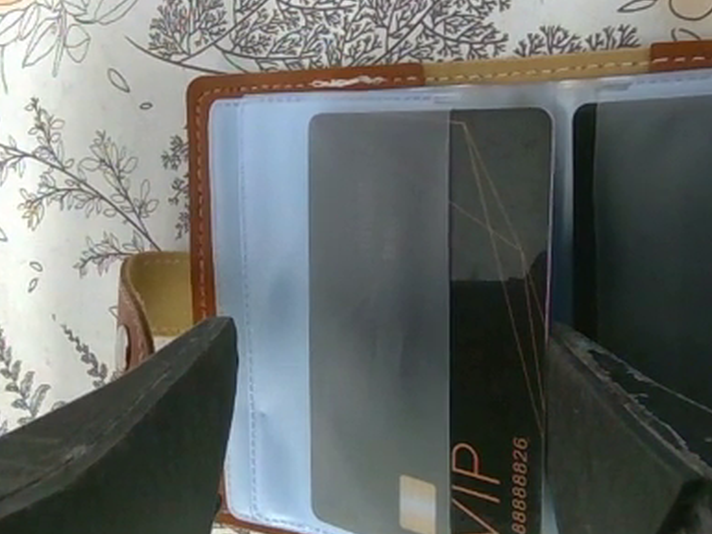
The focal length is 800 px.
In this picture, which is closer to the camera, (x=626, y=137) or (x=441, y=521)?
(x=626, y=137)

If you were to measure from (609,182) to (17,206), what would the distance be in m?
0.17

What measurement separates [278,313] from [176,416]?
0.06 meters

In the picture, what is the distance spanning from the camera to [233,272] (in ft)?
0.57

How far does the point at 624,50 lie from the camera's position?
13.8cm

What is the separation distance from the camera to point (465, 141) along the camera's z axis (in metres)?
0.14

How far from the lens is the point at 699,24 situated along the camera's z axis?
0.13 m

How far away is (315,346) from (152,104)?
0.08 meters

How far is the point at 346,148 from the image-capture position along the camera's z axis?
154mm

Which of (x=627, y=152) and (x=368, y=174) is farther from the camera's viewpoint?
(x=368, y=174)

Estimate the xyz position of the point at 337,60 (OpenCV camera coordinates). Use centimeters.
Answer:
(-0.4, -4.4, 16.9)

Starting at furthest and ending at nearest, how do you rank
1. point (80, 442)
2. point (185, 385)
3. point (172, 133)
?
point (172, 133)
point (185, 385)
point (80, 442)

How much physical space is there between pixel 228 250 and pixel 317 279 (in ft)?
0.08

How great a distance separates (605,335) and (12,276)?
16.8 cm

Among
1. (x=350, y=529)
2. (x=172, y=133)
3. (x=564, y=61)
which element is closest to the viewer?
(x=564, y=61)

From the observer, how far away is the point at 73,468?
0.08m

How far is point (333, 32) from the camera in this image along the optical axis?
0.17m

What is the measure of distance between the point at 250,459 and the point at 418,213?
0.07 m

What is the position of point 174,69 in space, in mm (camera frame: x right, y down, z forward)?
(-43, -47, 192)

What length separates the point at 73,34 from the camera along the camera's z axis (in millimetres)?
207

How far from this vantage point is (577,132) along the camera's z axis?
134 mm

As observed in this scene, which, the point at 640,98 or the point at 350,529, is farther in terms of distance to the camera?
the point at 350,529

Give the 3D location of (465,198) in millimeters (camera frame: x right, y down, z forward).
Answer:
(19, -12, 140)
